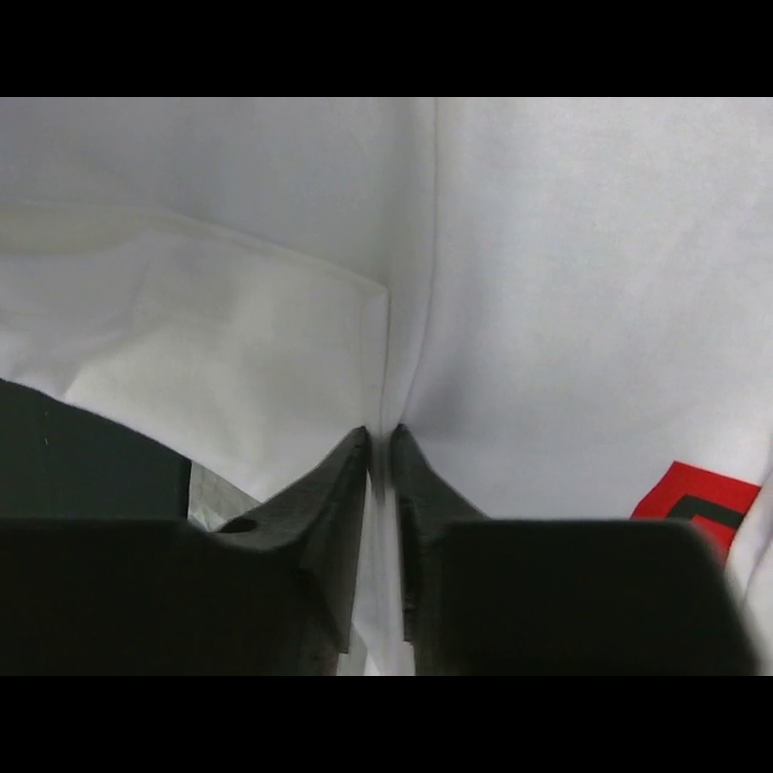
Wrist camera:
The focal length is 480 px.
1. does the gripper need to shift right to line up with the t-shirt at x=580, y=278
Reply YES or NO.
YES
